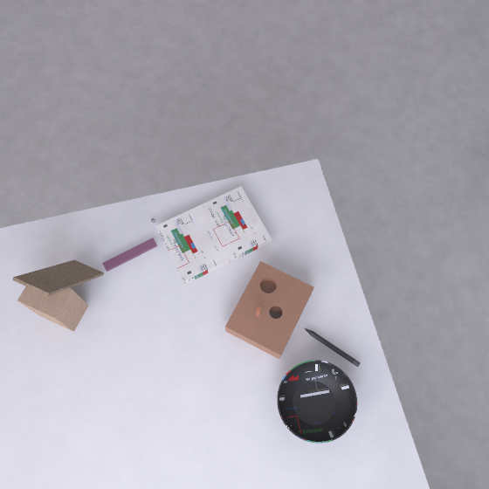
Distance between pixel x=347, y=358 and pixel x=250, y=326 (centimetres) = 21
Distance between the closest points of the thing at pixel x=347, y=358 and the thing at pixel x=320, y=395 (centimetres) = 4
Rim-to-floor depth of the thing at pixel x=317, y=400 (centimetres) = 5
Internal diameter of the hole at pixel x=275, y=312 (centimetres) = 3
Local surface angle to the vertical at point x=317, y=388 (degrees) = 90
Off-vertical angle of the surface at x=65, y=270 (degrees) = 30
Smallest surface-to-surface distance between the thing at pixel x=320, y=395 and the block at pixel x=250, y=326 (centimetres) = 3
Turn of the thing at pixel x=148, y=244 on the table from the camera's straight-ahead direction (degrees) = 60
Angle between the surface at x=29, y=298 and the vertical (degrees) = 90
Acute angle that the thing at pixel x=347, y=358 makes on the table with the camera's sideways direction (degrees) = 35
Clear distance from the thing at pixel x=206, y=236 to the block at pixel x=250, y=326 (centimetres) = 4
